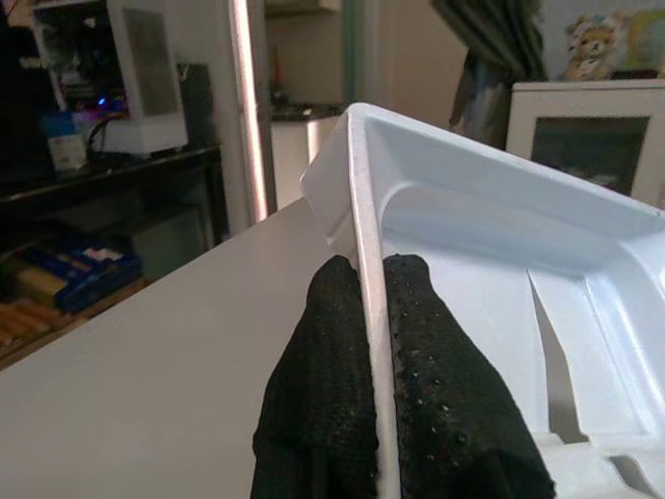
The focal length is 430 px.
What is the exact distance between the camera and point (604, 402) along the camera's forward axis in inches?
6.03

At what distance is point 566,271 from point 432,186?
9.8 centimetres

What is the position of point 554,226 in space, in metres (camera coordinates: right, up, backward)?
(0.089, 0.011, -0.171)

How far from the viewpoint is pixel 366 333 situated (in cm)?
6.7

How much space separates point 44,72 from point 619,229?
51.67 inches

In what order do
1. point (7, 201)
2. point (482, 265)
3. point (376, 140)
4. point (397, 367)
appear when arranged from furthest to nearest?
point (7, 201) > point (482, 265) > point (376, 140) > point (397, 367)

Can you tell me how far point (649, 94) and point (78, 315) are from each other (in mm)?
1369

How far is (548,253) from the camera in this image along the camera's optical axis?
18.1 centimetres

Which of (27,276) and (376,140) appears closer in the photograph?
(376,140)

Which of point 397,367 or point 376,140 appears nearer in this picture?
point 397,367

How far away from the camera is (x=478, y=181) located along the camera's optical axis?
13.9 cm

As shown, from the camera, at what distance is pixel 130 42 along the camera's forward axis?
1.12 meters

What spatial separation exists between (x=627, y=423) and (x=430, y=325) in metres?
0.13

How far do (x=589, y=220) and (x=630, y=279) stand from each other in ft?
0.12

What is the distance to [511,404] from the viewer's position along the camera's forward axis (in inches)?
2.31

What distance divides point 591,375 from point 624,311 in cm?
4.2

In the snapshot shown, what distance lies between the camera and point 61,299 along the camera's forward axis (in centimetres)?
94.4

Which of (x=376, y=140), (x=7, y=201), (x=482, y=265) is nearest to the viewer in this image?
(x=376, y=140)

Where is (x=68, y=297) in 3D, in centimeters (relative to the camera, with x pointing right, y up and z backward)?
(-61.0, -10.5, -95.4)

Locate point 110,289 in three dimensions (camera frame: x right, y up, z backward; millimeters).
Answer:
(-565, -95, -1053)

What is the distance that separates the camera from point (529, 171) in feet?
0.47

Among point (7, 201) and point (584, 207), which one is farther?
point (7, 201)

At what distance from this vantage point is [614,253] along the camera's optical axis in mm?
188
